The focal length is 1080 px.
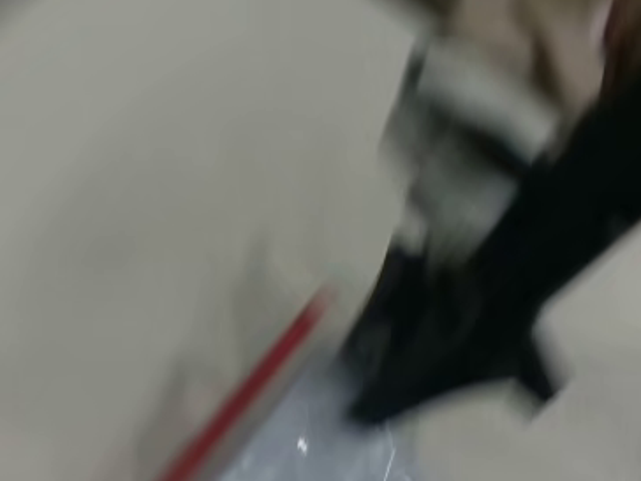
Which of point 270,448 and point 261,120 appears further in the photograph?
point 261,120

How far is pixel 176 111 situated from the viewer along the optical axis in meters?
0.64

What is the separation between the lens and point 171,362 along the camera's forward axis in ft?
1.75

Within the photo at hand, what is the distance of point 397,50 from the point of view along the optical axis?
0.78 metres

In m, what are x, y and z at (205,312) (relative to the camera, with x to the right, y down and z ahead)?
(-0.059, 0.037, 0.560)

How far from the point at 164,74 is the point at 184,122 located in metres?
0.04

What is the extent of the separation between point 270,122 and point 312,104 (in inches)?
1.63

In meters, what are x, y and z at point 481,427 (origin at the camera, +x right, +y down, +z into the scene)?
(0.089, 0.104, 0.594)

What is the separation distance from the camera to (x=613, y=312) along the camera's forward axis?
0.69 metres

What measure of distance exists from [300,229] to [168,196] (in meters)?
0.08

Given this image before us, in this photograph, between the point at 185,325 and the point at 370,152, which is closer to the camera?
the point at 185,325

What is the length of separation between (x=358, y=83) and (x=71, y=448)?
1.146 ft

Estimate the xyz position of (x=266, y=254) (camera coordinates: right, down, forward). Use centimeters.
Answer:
(-3.0, 0.8, 60.3)

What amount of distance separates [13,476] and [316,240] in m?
0.23

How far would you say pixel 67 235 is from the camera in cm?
55.0

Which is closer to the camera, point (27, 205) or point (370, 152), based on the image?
point (27, 205)

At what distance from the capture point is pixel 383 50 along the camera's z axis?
77.3 centimetres

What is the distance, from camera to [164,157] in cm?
61.4

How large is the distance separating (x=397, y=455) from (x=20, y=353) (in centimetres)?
19.5

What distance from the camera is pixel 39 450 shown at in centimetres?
47.3

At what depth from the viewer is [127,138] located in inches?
24.02
